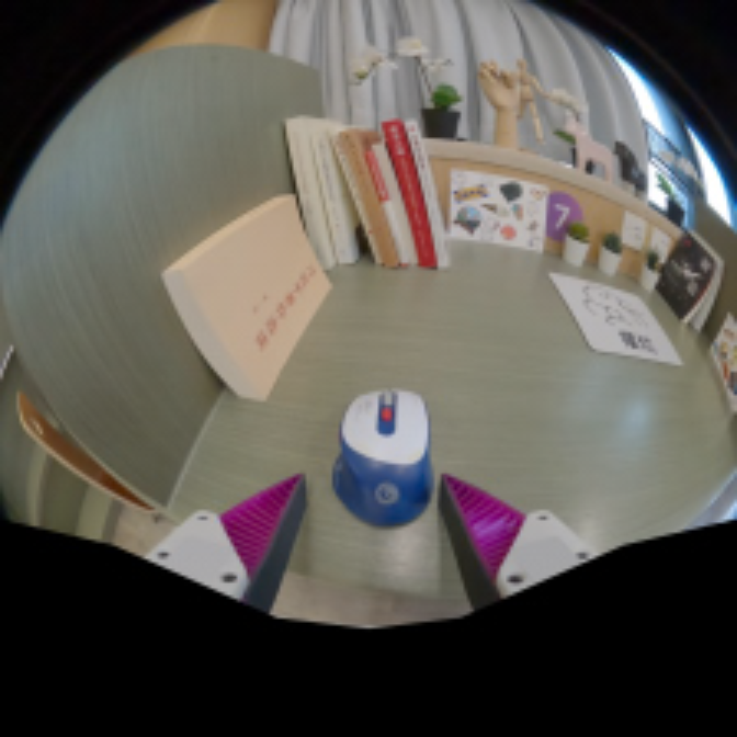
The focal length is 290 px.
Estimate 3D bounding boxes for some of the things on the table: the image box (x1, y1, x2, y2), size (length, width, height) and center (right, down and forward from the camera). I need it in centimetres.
1. blue and white mouse: [332, 388, 434, 526]; [9.5, 7.1, 4.2]; [0.9, 6.2, 19.7] cm

